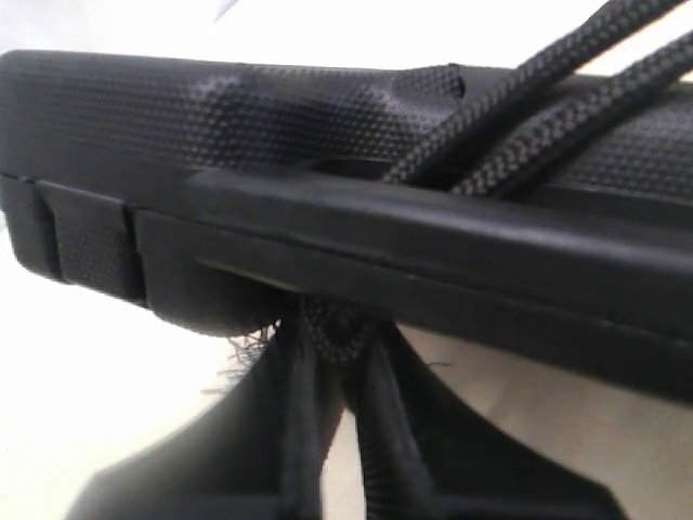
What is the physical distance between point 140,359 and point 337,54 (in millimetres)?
240

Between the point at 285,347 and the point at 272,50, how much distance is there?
35.8 cm

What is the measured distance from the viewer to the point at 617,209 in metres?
0.079

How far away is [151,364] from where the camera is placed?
11.57 inches

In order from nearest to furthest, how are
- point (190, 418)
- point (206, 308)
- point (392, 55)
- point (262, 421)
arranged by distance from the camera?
point (262, 421), point (206, 308), point (190, 418), point (392, 55)

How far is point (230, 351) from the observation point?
0.279 m

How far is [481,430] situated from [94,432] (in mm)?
273

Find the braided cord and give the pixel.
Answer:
[557, 127]

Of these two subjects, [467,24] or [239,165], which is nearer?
[239,165]

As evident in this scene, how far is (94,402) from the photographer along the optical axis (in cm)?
29.6

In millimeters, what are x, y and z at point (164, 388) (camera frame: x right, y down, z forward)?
(-95, 80, 283)

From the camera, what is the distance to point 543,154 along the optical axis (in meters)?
0.081

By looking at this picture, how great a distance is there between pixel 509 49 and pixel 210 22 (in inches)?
10.51

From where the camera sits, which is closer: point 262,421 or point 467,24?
point 262,421

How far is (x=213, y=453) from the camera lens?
0.207 ft

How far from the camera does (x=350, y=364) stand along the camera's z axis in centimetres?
10.5

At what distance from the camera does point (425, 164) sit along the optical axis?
8.8cm

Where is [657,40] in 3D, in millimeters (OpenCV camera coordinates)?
(164, -102, 282)
